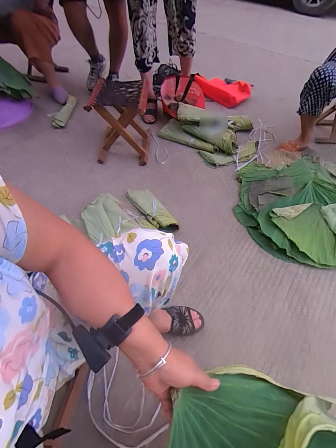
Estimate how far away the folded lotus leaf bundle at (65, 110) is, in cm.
157.9
